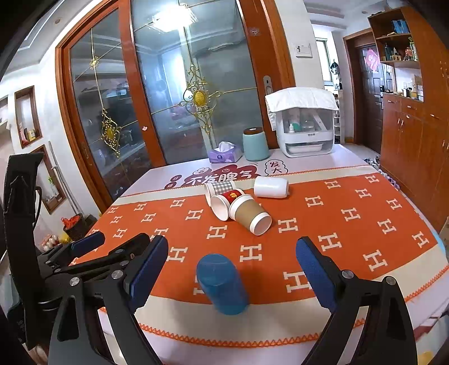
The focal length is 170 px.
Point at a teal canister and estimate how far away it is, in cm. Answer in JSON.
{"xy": [255, 145], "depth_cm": 72.8}
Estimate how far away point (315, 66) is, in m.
0.617
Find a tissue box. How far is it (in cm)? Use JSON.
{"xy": [224, 153], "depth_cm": 79.7}
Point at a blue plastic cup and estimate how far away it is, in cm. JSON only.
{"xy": [222, 283], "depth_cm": 19.8}
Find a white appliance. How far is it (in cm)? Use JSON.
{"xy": [304, 123], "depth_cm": 65.7}
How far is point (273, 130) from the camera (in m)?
0.818
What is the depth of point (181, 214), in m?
0.526
